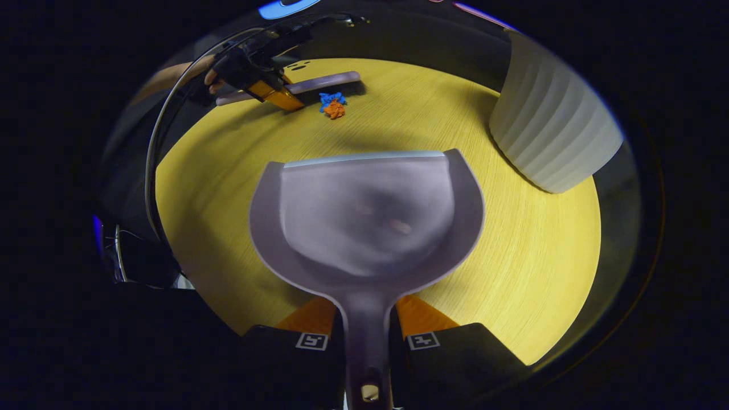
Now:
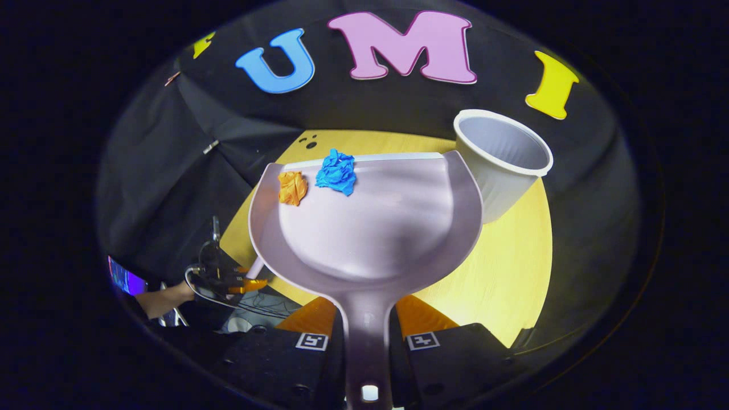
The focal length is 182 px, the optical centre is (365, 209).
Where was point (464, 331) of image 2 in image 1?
on the gripper
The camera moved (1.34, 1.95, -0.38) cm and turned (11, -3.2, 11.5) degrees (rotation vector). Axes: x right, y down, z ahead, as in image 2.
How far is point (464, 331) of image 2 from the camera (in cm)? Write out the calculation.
Same point in image 1: it moves with the camera, so can't triangulate
Depth ≈ 5.9 cm
